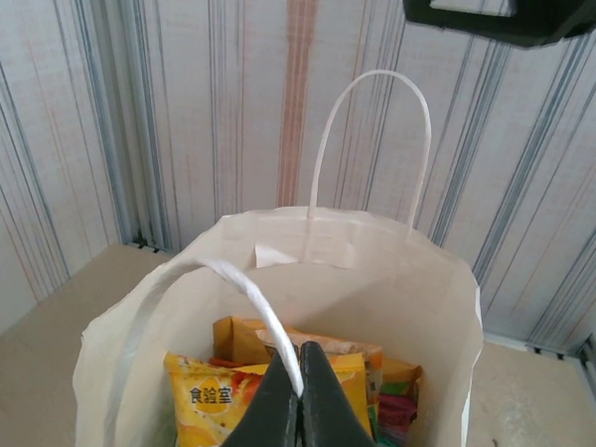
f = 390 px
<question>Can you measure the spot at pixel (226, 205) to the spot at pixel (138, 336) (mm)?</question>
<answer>414 mm</answer>
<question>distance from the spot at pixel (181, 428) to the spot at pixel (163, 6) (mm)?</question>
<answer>489 mm</answer>
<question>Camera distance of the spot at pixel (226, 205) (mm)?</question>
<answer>622 mm</answer>
